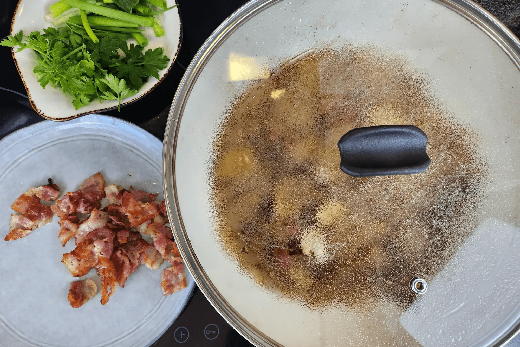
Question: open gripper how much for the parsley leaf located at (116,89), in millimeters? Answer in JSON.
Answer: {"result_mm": 29}

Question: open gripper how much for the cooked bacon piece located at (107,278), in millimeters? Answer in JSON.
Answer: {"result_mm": 17}

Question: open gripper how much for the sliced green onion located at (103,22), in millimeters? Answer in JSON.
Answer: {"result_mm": 9}

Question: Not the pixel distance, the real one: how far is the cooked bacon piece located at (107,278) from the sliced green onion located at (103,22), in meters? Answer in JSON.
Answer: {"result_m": 0.257}

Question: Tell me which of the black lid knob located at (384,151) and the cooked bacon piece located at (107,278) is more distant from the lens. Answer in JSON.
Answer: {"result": "cooked bacon piece"}

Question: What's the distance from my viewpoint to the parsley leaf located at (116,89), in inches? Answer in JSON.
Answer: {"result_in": 13.2}

